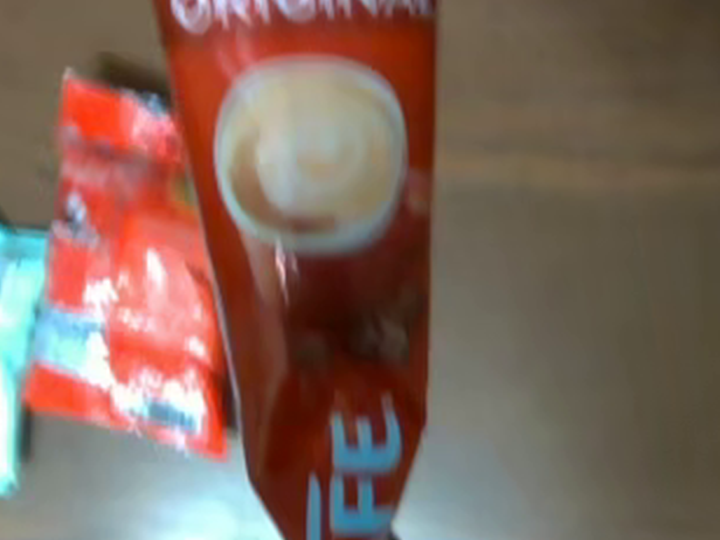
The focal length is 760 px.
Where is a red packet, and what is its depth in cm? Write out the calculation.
Position in the image: (129, 365)
Edge pixels: (123, 428), (164, 110)
Apparent size = √((164 − 123)² + (428 − 110)²) = 321 px
Actual size ≈ 15.4 cm
Distance from the camera = focal length × actual size / apparent size = 760 × 15.4 / 321 = 36.5 cm
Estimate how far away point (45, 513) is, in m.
0.41
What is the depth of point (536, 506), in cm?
37.6
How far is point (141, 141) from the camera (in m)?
0.36
